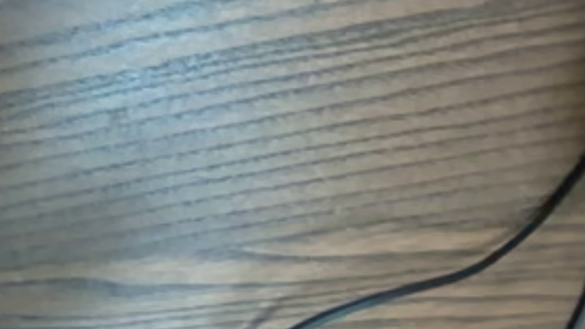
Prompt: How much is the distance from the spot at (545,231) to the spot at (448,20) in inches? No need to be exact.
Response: distance from the spot at (545,231) to the spot at (448,20) is roughly 4 inches

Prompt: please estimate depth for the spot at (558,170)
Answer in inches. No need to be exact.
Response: The image puts the spot at (558,170) at a depth of 14 inches.

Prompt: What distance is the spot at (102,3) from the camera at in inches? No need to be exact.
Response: In this image, the depth of the spot at (102,3) is roughly 10 inches.

